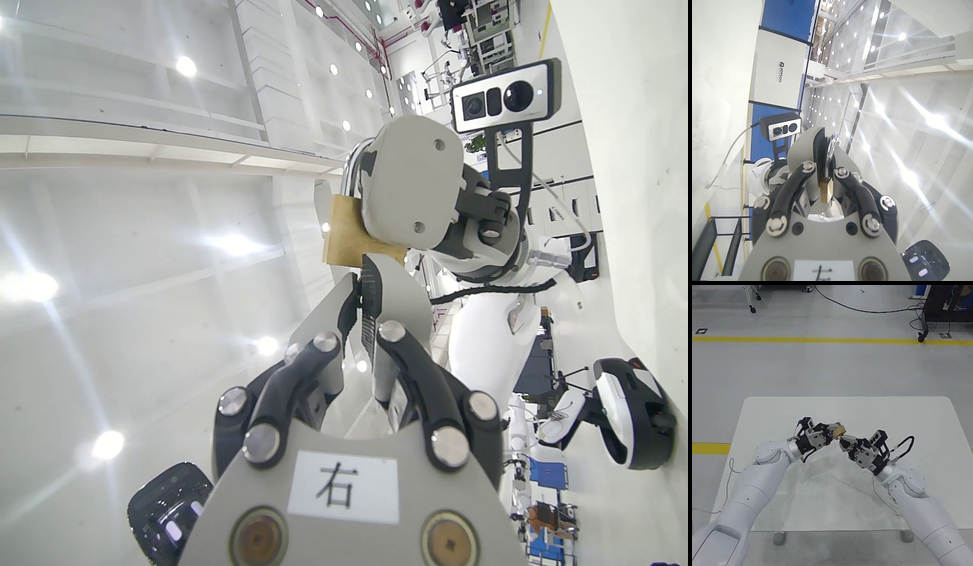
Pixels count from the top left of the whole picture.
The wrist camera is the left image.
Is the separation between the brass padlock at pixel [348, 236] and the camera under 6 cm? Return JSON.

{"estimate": false}

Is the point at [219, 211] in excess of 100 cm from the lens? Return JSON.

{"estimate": true}

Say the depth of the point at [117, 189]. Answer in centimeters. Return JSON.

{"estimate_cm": 218.7}

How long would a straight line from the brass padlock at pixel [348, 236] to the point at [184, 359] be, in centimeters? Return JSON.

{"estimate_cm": 299.6}

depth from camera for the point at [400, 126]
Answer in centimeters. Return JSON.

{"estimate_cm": 11.9}

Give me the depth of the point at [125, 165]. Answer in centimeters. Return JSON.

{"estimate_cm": 210.6}

